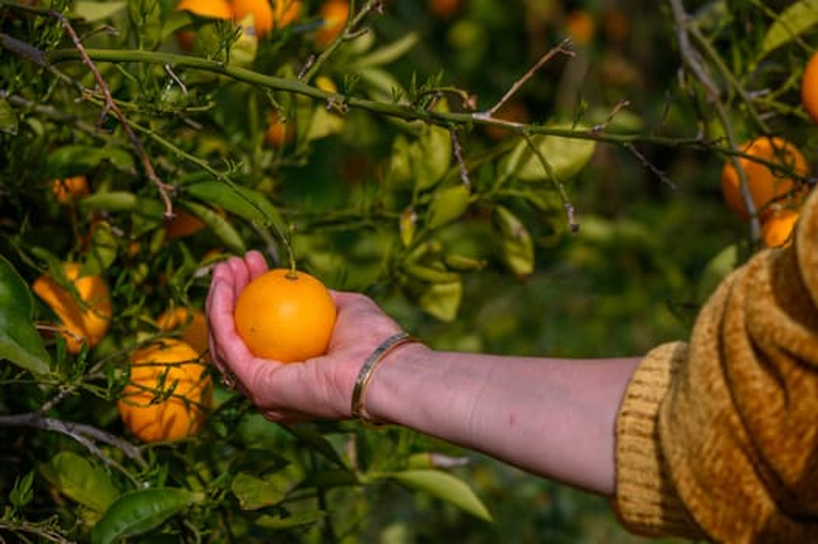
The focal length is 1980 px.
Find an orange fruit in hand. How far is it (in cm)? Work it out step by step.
Position in the image: (285, 316)
Opposite edges: (237, 306), (333, 325)
Size in the image = sqrt((333 - 237)**2 + (325 - 306)**2) = 98 px
Real size ~ 6.9 cm
Distance = focal length * real size / size in the image = 1980 * 6.9 / 98 = 139.4 cm
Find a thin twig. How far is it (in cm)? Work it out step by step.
Position in the image: (118, 114)
Opposite edges: (58, 11), (171, 216)
Size in the image = sqrt((171 - 58)**2 + (216 - 11)**2) = 234 px
Real size ~ 15.9 cm
Distance = focal length * real size / size in the image = 1980 * 15.9 / 234 = 134.5 cm
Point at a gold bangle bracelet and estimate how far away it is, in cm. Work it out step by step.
Position in the image: (370, 370)
Opposite edges: (352, 415), (398, 333)
Size in the image = sqrt((398 - 352)**2 + (415 - 333)**2) = 94 px
Real size ~ 6.6 cm
Distance = focal length * real size / size in the image = 1980 * 6.6 / 94 = 139.0 cm
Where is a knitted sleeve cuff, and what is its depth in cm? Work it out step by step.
Position in the image: (644, 451)
Opposite edges: (649, 533), (652, 350)
Size in the image = sqrt((652 - 649)**2 + (533 - 350)**2) = 183 px
Real size ~ 11.9 cm
Distance = focal length * real size / size in the image = 1980 * 11.9 / 183 = 128.8 cm
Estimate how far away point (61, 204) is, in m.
1.547
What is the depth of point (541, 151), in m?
1.648
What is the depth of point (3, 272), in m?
1.315
